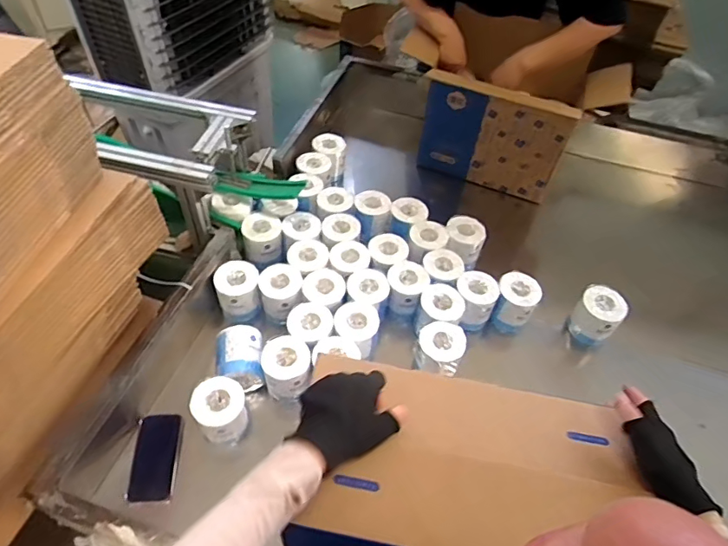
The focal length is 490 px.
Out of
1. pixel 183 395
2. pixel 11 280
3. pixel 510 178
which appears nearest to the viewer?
pixel 11 280

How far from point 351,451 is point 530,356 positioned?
0.784 m

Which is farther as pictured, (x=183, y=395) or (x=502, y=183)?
(x=502, y=183)

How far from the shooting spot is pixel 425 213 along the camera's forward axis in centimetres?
124.5

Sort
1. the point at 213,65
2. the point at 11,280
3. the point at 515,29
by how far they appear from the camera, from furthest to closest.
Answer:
the point at 213,65, the point at 515,29, the point at 11,280

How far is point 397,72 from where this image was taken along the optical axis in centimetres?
162.3

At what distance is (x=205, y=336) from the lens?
114.0cm

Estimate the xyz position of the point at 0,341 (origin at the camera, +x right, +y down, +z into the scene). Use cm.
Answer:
(-51.4, 9.6, 69.2)

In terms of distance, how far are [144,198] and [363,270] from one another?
0.480 m

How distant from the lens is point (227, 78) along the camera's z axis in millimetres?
2032

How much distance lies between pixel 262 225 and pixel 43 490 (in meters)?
0.667

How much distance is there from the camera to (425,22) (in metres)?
1.402

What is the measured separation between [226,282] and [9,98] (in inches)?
21.61

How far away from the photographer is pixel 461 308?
1.081m

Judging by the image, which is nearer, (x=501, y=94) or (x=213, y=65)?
(x=501, y=94)

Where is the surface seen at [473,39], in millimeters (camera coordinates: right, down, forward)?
(303, -645, 1352)

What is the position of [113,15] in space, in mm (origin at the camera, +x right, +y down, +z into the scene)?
(-817, -840, 1596)

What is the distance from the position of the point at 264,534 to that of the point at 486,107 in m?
1.214

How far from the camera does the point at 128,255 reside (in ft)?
2.934

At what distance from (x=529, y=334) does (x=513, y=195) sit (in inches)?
20.26

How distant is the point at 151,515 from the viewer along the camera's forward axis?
859 millimetres

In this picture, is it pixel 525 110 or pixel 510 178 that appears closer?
pixel 525 110

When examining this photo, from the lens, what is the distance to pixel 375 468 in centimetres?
58.0
